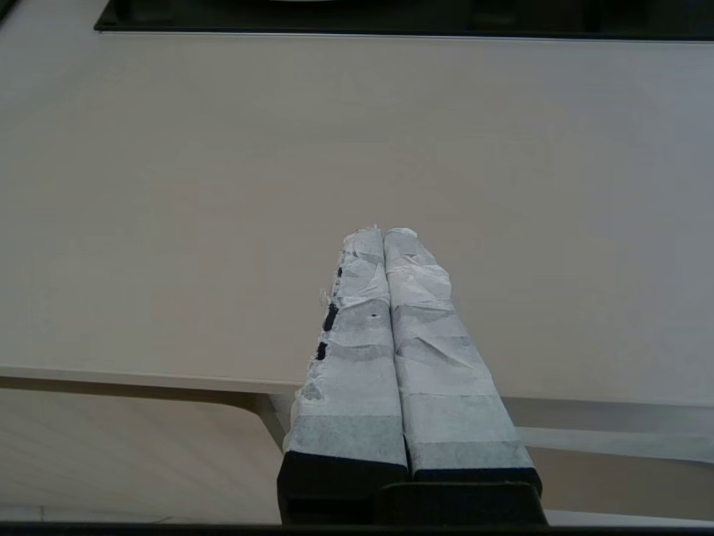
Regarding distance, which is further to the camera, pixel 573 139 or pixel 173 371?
pixel 573 139

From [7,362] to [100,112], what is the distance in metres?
0.187

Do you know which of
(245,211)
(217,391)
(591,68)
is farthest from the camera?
(591,68)

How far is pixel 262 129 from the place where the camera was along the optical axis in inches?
12.82

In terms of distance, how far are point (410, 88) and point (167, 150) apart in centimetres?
17.4

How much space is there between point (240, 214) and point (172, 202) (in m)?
0.044

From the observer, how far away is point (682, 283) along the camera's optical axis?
0.261m

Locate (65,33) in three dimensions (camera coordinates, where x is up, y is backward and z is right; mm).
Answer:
(191, -385, -238)

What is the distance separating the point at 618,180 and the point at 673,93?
99 mm

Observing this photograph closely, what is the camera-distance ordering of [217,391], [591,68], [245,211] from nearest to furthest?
[217,391]
[245,211]
[591,68]

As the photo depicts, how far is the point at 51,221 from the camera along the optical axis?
28.6 centimetres

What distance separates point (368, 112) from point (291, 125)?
5.4 cm

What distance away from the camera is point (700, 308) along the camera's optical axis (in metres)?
0.253

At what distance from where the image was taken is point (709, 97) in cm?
33.8

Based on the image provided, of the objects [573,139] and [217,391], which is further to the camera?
[573,139]

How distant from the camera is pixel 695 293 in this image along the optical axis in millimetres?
258

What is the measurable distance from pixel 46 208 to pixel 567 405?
0.315 metres

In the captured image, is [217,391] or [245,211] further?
[245,211]

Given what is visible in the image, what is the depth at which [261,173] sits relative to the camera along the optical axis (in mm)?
305

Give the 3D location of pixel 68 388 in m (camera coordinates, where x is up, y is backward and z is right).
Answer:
(-0.060, -0.233, -0.144)

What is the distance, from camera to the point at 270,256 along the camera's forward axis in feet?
0.891

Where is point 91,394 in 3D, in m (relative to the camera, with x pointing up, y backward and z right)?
(-0.062, -0.233, -0.131)

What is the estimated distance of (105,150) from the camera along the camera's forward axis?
318mm
